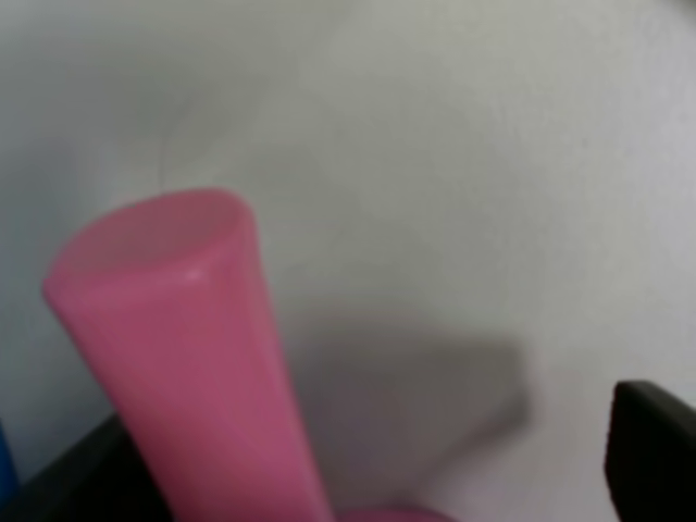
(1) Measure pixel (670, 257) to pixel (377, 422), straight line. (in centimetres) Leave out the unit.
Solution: 6.8
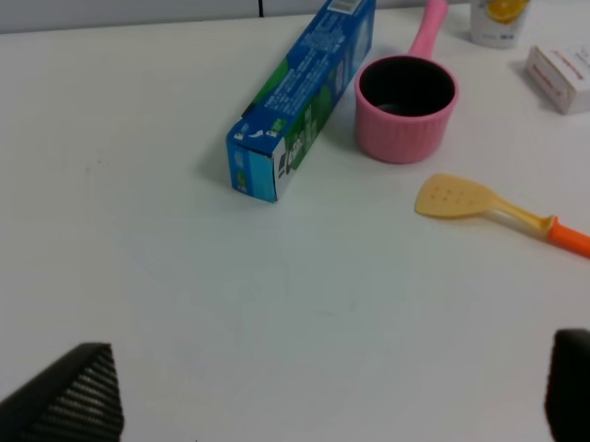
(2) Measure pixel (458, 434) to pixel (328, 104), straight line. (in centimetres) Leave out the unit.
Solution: 29.6
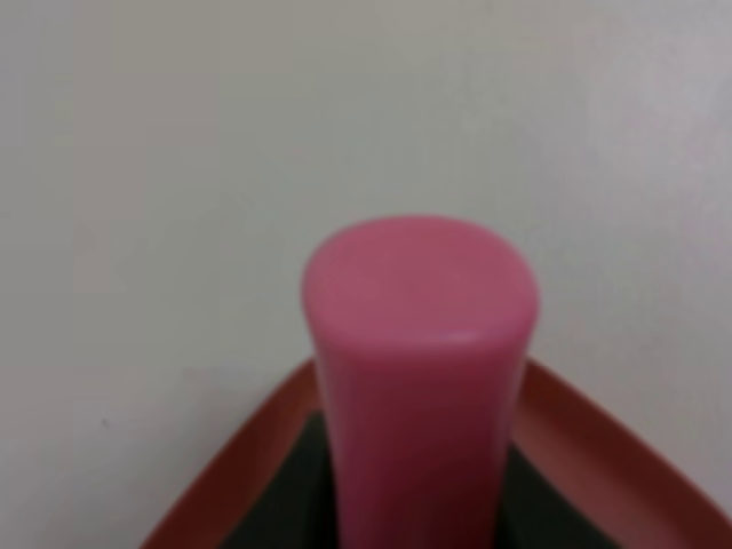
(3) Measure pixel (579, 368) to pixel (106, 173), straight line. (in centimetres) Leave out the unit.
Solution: 13.6
